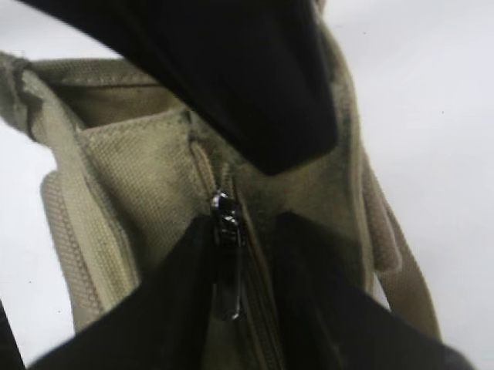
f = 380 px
### Along the gripper's own up/down axis, how far is the bag located at x=162, y=213 from the gripper's pointing line in millimetres?
up by 13

### How far does the bag located at x=162, y=213 sit to either side of the jaws in millimetres?
left by 25

